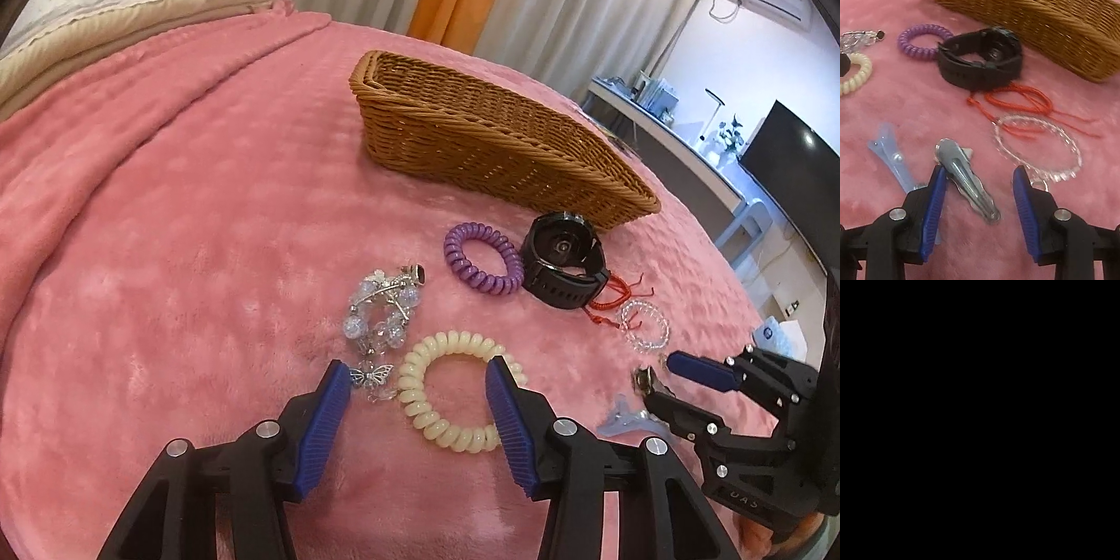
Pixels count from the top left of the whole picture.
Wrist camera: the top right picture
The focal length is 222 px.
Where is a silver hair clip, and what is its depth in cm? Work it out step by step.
Location: (967, 177)
Edge pixels: (942, 139), (1000, 218)
Apparent size = √((1000 - 942)² + (218 - 139)²) = 98 px
True size ≈ 5.8 cm
Depth = focal length · true size / apparent size = 222 · 5.8 / 98 = 13.1 cm
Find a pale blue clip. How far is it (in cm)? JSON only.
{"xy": [890, 152], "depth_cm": 12.9}
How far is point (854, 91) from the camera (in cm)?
15.3
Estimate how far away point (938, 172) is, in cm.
11.0
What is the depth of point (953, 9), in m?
0.252
